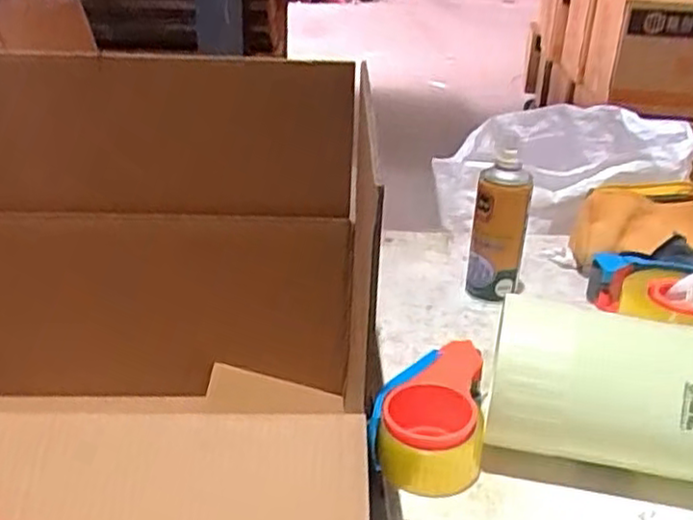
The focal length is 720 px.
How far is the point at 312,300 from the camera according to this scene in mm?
1081

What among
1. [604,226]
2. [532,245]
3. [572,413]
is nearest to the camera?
[572,413]

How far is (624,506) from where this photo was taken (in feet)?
1.92

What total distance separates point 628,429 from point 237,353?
0.70 meters

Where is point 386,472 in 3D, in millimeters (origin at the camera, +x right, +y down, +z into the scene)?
(33, 177, 595)

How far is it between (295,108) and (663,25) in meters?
1.17

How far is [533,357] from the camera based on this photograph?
22.89 inches

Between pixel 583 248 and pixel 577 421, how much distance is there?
457mm

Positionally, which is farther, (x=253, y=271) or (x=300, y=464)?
(x=253, y=271)

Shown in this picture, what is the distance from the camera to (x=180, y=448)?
0.62 metres

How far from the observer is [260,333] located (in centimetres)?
112.1

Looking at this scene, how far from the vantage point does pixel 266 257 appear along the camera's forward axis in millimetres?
1063

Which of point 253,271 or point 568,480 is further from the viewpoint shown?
point 253,271

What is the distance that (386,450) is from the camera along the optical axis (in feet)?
1.96

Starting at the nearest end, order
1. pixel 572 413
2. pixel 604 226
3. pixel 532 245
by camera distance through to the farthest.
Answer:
pixel 572 413 < pixel 604 226 < pixel 532 245

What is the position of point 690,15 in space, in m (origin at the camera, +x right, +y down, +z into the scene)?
(0.805, -0.571, 1.675)

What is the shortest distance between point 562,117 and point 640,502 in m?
0.76

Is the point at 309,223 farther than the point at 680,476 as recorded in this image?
Yes

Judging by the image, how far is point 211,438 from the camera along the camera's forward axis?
2.025 feet

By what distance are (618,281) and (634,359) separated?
30.1 cm

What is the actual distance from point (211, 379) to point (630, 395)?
0.73 meters

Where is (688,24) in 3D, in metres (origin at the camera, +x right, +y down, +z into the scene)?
(0.810, -0.557, 1.693)

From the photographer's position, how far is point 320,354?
1123 millimetres
